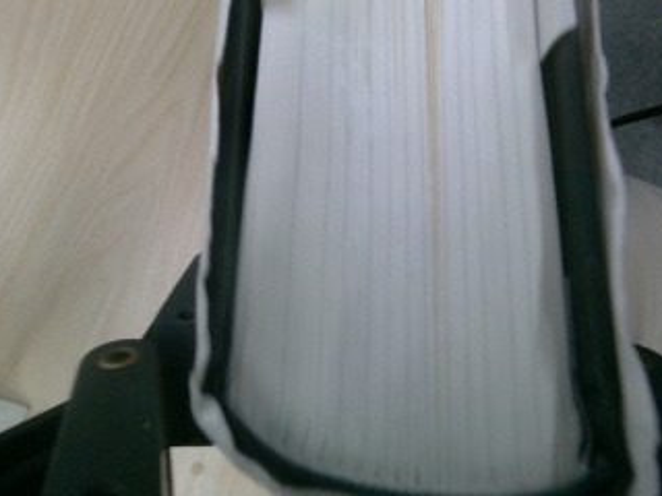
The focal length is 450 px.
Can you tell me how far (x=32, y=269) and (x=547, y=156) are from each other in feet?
0.889

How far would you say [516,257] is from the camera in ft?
0.244

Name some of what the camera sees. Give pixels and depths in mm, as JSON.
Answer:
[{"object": "page block", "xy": [400, 238], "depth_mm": 78}]

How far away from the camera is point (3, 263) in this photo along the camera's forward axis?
247 millimetres

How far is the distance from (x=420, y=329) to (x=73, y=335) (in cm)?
23.0

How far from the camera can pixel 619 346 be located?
6.8cm

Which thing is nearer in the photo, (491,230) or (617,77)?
(491,230)

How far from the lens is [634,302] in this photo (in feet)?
1.091

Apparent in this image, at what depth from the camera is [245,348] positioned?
0.077 metres

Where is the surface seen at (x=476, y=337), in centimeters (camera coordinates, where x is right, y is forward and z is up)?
(2.3, 7.3, -1.4)

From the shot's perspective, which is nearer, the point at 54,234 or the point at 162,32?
the point at 54,234

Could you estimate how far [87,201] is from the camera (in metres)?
0.263

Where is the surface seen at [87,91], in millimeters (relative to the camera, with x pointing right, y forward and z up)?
(-162, 287, 104)

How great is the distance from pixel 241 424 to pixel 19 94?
12.29 inches

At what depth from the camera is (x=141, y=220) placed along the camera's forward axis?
263mm

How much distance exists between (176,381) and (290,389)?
0.061 feet

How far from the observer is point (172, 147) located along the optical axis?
280 millimetres

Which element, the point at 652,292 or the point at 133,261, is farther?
the point at 652,292
